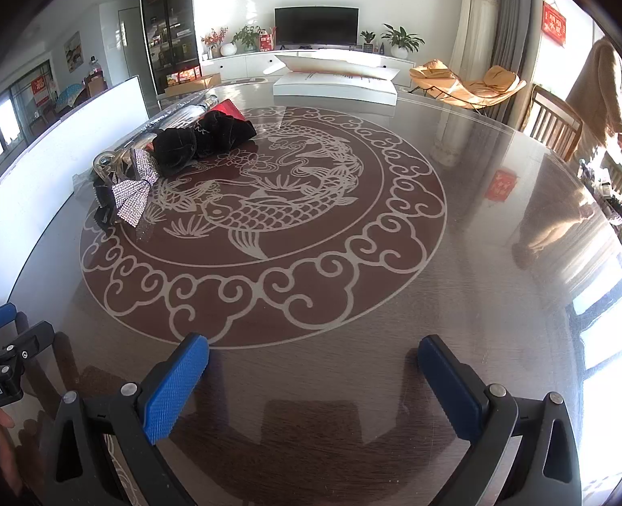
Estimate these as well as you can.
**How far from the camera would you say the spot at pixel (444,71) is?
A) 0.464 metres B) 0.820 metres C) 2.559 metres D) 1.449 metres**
D) 1.449 metres

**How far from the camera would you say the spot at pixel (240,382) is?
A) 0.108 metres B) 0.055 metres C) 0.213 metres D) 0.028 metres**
A) 0.108 metres

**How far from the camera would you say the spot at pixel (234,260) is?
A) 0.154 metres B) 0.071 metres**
A) 0.154 metres

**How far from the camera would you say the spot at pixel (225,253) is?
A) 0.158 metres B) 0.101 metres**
A) 0.158 metres

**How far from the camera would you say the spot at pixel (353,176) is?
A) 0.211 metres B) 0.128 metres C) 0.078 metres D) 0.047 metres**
A) 0.211 metres

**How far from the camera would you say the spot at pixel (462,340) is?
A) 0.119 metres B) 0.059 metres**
A) 0.119 metres

